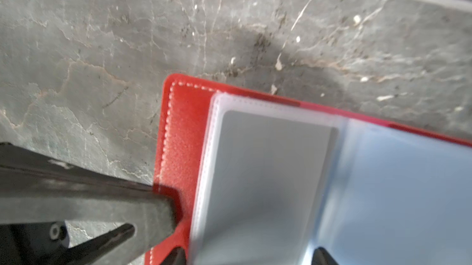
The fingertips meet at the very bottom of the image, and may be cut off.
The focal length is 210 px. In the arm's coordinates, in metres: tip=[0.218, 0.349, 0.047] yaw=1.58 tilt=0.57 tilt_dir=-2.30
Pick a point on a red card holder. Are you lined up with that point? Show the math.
Red card holder: at (188, 93)
Spot straight below the gripper: (274, 220)
Gap right in the picture ≈ -0.020 m
Gap up in the picture ≈ 0.067 m
Picture right, in the arm's axes = (cos(yaw), sin(yaw)) = (cos(1.58), sin(1.58)) = (-0.009, 1.000)
Picture up, in the arm's axes = (-sin(yaw), cos(yaw)) = (-1.000, -0.009)
Move = gap right · picture right + gap up · picture up = -0.020 · (-0.009, 1.000) + 0.067 · (-1.000, -0.009) = (-0.067, -0.021) m
Goal = tip + move = (0.218, 0.349) + (-0.067, -0.021) = (0.151, 0.328) m
Length of the move = √((-0.067)² + (-0.021)²) = 0.070 m
Lined up (within 0.02 m)? 0.070 ≥ 0.02, so no
